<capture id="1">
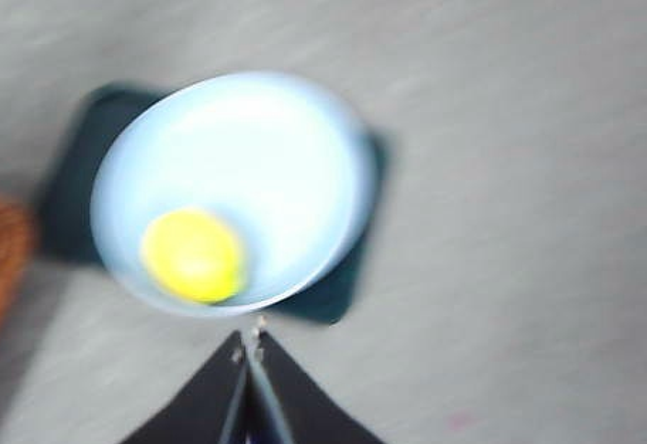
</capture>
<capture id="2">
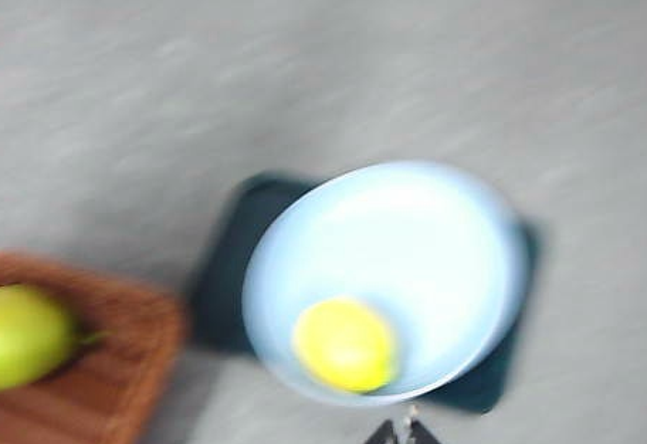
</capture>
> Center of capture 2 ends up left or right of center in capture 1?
Left
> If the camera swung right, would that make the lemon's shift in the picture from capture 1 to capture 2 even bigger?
No
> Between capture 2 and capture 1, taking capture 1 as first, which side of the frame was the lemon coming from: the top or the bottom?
The top
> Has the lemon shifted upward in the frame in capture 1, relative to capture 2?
Yes
